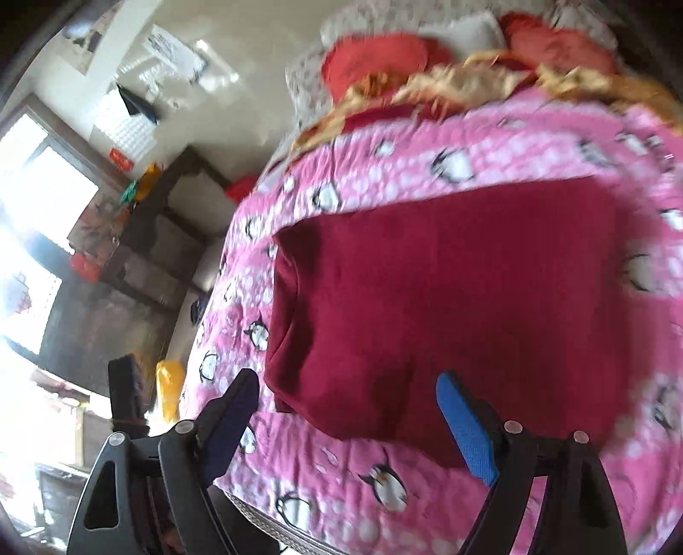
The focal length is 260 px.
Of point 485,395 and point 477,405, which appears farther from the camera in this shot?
point 485,395

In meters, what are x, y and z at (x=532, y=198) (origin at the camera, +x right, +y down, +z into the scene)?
(0.182, -0.100, 0.190)

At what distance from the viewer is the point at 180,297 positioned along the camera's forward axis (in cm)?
195.6

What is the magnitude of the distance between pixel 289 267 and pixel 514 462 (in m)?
0.296

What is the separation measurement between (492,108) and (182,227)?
8.057 ft

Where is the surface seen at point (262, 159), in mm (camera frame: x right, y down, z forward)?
(-502, -889, 1410)

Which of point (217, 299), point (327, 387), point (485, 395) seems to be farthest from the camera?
point (217, 299)

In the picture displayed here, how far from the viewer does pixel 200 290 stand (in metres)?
1.394

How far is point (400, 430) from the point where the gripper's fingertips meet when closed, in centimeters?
9.2

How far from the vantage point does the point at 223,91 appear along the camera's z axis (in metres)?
0.961

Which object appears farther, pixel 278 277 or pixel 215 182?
pixel 215 182

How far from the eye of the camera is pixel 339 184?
1.148 ft

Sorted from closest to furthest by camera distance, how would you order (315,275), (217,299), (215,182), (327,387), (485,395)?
(485,395) → (327,387) → (315,275) → (217,299) → (215,182)

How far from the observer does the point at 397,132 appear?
1.055 ft

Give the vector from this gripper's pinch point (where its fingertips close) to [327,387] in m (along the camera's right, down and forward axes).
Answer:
(-0.016, 0.043, 0.110)

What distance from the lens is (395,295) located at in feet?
0.792

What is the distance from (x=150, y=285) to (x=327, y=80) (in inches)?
76.79

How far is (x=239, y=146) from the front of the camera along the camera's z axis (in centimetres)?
132.4

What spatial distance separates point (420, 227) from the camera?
259 millimetres

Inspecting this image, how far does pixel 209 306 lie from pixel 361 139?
39.6 centimetres

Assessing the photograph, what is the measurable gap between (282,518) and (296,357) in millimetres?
186

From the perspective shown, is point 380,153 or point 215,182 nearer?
point 380,153

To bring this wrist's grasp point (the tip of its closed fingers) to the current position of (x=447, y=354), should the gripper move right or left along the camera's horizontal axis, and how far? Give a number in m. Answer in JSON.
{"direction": "right", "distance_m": 0.082}

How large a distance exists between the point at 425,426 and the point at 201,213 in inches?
90.46

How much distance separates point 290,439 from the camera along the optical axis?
0.825ft

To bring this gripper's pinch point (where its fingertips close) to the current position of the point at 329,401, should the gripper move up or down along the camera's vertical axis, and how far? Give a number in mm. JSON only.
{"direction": "down", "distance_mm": 54}

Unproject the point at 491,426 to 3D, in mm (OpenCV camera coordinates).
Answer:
(48, 40, 69)
